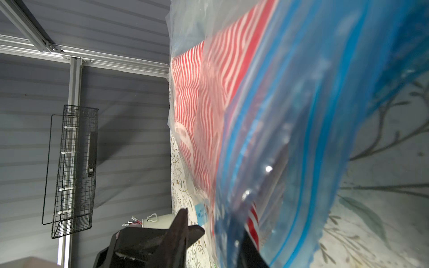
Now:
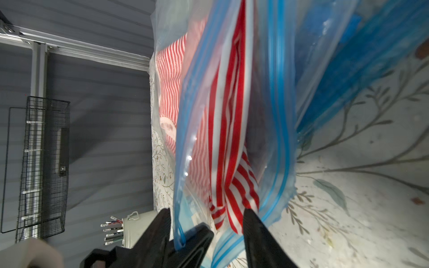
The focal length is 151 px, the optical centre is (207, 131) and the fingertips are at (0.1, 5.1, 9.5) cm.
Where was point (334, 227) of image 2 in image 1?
[369, 261]
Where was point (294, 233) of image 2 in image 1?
[316, 260]
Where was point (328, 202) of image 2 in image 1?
[360, 228]
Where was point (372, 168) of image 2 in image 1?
[421, 189]
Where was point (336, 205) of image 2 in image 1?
[370, 233]
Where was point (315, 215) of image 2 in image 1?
[342, 242]
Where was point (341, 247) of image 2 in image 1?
out of view
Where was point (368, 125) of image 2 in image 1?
[414, 132]
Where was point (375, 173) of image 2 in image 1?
[425, 196]
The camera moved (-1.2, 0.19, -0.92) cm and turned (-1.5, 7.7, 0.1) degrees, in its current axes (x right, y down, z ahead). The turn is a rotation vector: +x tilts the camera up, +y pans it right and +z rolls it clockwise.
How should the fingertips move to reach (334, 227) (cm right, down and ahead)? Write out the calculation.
Same point in image 1: (369, 261)
Lens distortion: small
With the camera's turn undone = (369, 261) rotated by (1.5, -7.7, -0.1) degrees = (328, 239)
Parallax in y = 239 - 227 = 12 px
Pixels from centre = 239 - 131 = 108 px
Depth = (focal length * move down - pixels from centre * move ahead) / parallax = (151 * 0.19 - 108 * (-0.92)) / 12 = (28.69 - (-99.36)) / 12 = 128.05 / 12 = 10.7 cm
Right of the camera ~ 9.1 cm
Down from the camera ~ 6.4 cm
Offset = (right, down, depth) - fingertips = (9.1, 6.4, 10.7) - (0.1, 5.1, 9.5) = (9.0, 1.3, 1.2) cm
Would the fingertips close on that exact spot? no
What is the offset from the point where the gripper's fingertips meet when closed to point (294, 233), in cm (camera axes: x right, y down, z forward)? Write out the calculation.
Same point in image 1: (316, 260)
Lens distortion: small
With the camera's turn undone = (316, 260) rotated by (1.5, -7.7, -0.1) degrees = (286, 243)
Parallax in y = 243 - 233 = 10 px
Pixels from centre = 243 - 131 = 112 px
Depth = (focal length * move down - pixels from centre * move ahead) / parallax = (151 * 0.19 - 112 * (-0.92)) / 10 = (28.69 - (-103.04)) / 10 = 131.73 / 10 = 13.2 cm
Right of the camera ~ 7.6 cm
Down from the camera ~ 8.4 cm
Offset = (right, down, depth) - fingertips = (7.6, 8.4, 13.2) - (0.1, 5.1, 9.5) = (7.5, 3.3, 3.7) cm
Would the fingertips close on that exact spot? no
